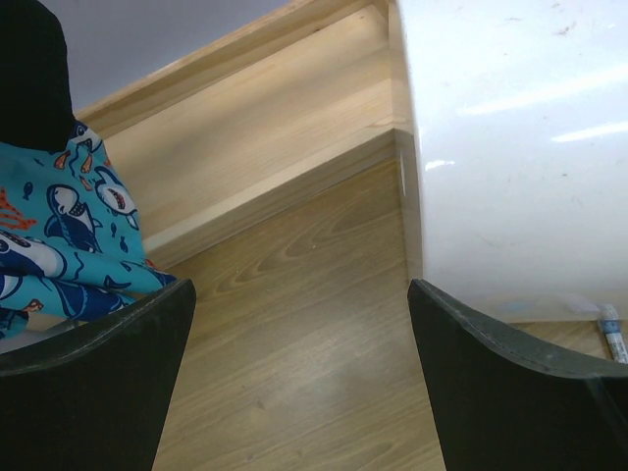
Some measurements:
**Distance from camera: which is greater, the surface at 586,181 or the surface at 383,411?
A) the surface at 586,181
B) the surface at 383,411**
B

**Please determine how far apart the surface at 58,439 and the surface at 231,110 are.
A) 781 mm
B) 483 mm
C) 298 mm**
B

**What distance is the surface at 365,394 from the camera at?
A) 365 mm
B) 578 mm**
A

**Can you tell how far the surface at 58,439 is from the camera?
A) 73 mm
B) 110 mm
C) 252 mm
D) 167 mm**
A

